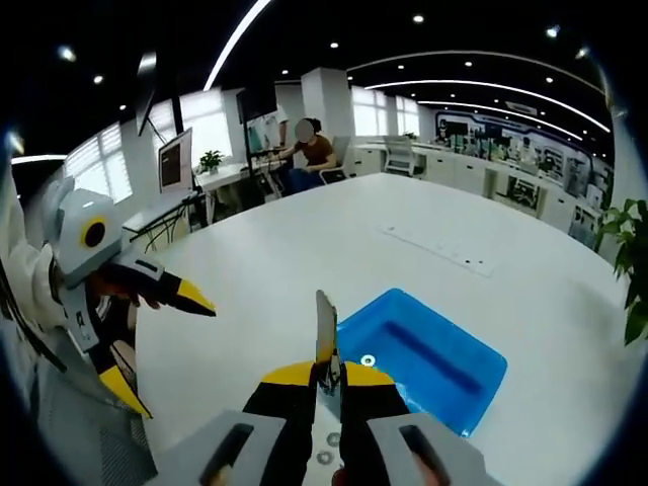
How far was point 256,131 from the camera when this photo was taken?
151.8 centimetres

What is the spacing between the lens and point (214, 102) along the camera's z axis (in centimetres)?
286.8

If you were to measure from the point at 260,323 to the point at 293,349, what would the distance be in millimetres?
69

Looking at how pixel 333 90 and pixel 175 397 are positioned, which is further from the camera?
pixel 333 90

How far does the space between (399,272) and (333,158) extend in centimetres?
186.9

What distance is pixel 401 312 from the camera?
0.796ft

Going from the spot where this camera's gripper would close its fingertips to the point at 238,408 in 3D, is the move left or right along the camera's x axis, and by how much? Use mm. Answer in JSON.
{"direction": "left", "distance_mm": 101}

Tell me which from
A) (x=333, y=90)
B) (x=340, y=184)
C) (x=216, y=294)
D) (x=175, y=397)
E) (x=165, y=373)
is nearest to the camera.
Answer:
(x=175, y=397)

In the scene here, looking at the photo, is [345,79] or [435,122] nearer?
[345,79]

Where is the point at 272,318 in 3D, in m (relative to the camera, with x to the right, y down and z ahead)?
(-0.078, 0.089, 0.293)

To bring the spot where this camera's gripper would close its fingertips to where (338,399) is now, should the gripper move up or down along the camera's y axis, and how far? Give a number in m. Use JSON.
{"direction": "down", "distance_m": 0.087}

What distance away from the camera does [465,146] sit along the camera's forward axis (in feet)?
11.063

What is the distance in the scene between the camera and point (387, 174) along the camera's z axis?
3.303ft

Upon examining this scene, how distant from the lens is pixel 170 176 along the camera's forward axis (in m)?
0.652

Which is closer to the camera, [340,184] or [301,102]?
[340,184]

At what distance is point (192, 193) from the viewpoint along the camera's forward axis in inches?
24.25

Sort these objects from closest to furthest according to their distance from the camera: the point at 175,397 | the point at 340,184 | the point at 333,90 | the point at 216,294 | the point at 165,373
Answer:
the point at 175,397
the point at 165,373
the point at 216,294
the point at 340,184
the point at 333,90

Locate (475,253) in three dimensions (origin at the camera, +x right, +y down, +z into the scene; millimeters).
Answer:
(318, -7, 379)

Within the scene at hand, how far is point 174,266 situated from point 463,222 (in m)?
0.774

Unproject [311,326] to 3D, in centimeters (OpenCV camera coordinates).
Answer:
(-2.1, 9.3, 27.6)

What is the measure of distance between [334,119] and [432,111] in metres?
3.473

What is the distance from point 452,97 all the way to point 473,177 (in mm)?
3974

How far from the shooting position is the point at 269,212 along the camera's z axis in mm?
669

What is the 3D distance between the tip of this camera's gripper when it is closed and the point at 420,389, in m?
0.136

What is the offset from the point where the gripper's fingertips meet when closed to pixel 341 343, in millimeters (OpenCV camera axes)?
(12, 32, 93)

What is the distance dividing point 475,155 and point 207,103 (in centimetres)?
577.8

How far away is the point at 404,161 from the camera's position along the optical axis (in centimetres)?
234.7
